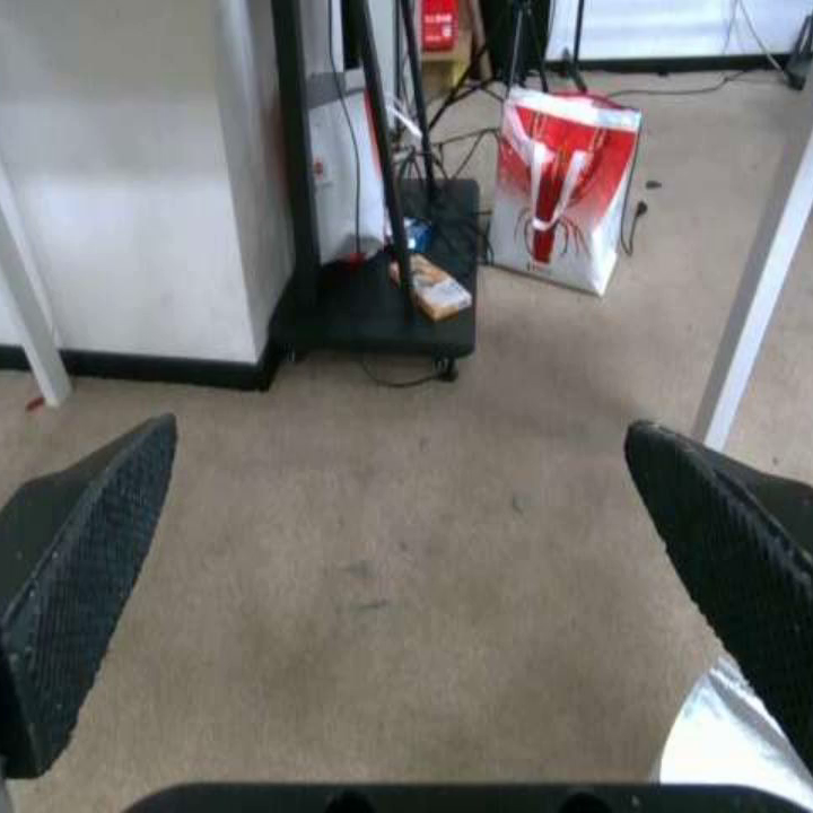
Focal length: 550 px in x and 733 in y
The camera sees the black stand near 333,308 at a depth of 112.4 cm.
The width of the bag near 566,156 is 26.9 cm.
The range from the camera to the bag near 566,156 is 115.1 cm.
